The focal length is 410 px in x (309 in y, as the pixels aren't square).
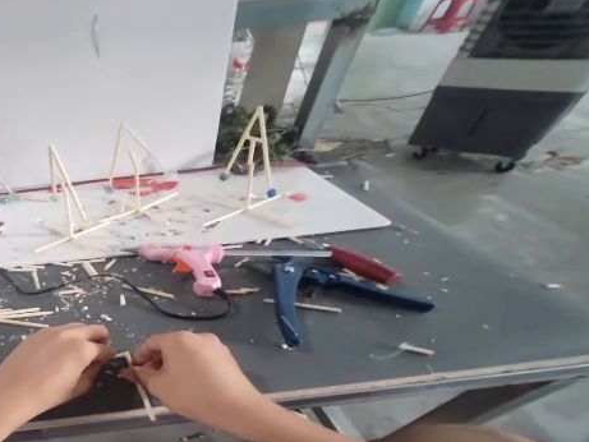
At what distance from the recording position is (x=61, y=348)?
0.256 metres

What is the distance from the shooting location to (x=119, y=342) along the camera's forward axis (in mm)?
368

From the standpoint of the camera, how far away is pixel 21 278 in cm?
43.2

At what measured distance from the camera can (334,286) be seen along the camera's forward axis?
1.749 ft

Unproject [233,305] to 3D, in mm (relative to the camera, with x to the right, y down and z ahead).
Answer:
(-53, 115, 462)

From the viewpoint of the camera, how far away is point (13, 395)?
0.217 meters

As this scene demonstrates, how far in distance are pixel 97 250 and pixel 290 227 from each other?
0.273 meters

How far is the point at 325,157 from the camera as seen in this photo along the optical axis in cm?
90.5

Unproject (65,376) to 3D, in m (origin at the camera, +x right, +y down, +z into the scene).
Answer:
(-0.150, 0.144, 0.249)

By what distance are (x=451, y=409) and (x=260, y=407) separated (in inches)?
19.13

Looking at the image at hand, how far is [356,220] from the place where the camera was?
0.698 meters

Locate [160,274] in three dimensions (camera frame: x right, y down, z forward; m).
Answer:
(-0.144, 0.076, 0.497)

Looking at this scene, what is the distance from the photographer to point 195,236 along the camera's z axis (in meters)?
0.593

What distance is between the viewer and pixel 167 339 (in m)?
0.300
